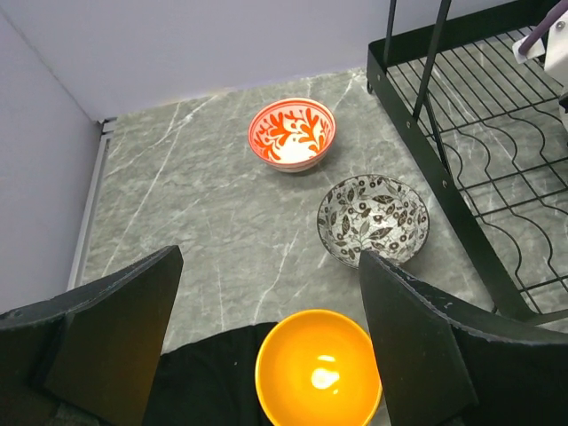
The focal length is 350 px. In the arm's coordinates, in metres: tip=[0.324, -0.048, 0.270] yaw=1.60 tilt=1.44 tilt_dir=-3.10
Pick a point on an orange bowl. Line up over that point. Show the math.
Orange bowl: at (316, 374)
Spot straight below the gripper: (309, 355)
Gap right in the picture ≈ 0.005 m
Gap up in the picture ≈ -0.017 m
Picture right, in the arm's axes = (cos(yaw), sin(yaw)) = (cos(1.60), sin(1.60)) = (-0.029, 1.000)
Picture up, in the arm's axes = (-sin(yaw), cos(yaw)) = (-1.000, -0.029)
Move = gap right × picture right + gap up × picture up = 0.005 × (-0.029, 1.000) + (-0.017) × (-1.000, -0.029) = (0.017, 0.005) m
Target = tip + move = (0.324, -0.048) + (0.017, 0.005) = (0.341, -0.043) m
Length of the move = √(0.017² + 0.005²) = 0.018 m
Lined up before moving (within 0.02 m)? 0.018 < 0.02, so yes
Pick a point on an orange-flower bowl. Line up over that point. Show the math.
Orange-flower bowl: at (293, 130)
Spot straight below the gripper: (309, 355)
Gap right in the picture ≈ -0.014 m
Gap up in the picture ≈ 0.302 m
Picture right, in the arm's axes = (cos(yaw), sin(yaw)) = (cos(1.60), sin(1.60)) = (-0.029, 1.000)
Picture up, in the arm's axes = (-sin(yaw), cos(yaw)) = (-1.000, -0.029)
Move = gap right × picture right + gap up × picture up = -0.014 × (-0.029, 1.000) + 0.302 × (-1.000, -0.029) = (-0.302, -0.023) m
Target = tip + move = (0.324, -0.048) + (-0.302, -0.023) = (0.022, -0.071) m
Length of the move = √((-0.302)² + (-0.023)²) = 0.303 m
Lined up before moving (within 0.02 m)? 0.303 ≥ 0.02, so no
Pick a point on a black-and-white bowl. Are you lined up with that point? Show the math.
Black-and-white bowl: at (374, 212)
Spot straight below the gripper: (309, 355)
Gap right in the picture ≈ 0.082 m
Gap up in the picture ≈ 0.162 m
Picture right, in the arm's axes = (cos(yaw), sin(yaw)) = (cos(1.60), sin(1.60)) = (-0.029, 1.000)
Picture up, in the arm's axes = (-sin(yaw), cos(yaw)) = (-1.000, -0.029)
Move = gap right × picture right + gap up × picture up = 0.082 × (-0.029, 1.000) + 0.162 × (-1.000, -0.029) = (-0.164, 0.077) m
Target = tip + move = (0.324, -0.048) + (-0.164, 0.077) = (0.160, 0.029) m
Length of the move = √((-0.164)² + 0.077²) = 0.181 m
Lined up (within 0.02 m)? 0.181 ≥ 0.02, so no
